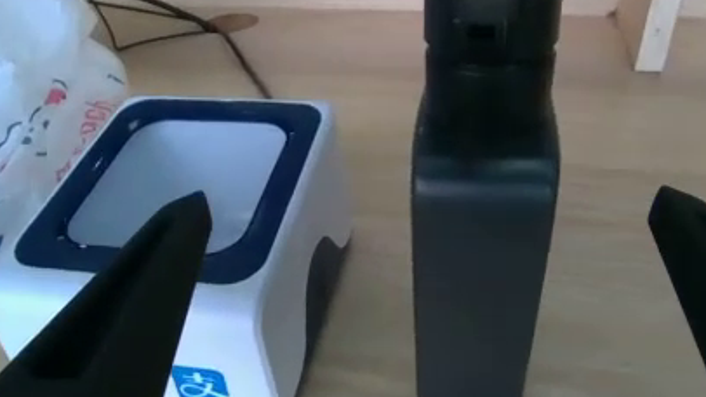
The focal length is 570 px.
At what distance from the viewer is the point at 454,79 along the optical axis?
0.436 feet

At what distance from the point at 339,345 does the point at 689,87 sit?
11.43 inches

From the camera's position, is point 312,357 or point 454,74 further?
point 312,357

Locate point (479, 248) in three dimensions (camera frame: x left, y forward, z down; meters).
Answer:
(-0.034, 0.149, 0.013)

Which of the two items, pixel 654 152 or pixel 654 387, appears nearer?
pixel 654 387

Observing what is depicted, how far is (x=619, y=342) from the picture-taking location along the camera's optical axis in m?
0.236

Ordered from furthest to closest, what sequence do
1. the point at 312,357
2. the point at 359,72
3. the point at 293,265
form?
1. the point at 359,72
2. the point at 312,357
3. the point at 293,265

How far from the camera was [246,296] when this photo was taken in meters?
0.172

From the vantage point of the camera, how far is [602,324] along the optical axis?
24.3cm

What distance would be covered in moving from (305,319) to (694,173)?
231mm

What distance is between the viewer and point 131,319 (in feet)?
0.284

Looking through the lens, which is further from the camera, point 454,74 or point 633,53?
point 633,53

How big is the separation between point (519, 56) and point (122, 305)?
94 millimetres

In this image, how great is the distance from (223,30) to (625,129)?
0.331 m

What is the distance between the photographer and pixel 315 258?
0.219m

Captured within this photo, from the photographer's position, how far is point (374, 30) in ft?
1.473

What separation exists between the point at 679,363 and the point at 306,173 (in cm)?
17.1

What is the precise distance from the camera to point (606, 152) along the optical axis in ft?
1.066

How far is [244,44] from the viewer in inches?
18.62

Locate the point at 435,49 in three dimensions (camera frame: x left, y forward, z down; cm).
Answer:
(-1.9, 13.3, -3.4)

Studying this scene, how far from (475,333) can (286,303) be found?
63 mm

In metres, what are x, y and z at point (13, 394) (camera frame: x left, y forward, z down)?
(0.042, 0.072, 0.024)

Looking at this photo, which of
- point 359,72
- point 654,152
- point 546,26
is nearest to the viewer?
point 546,26
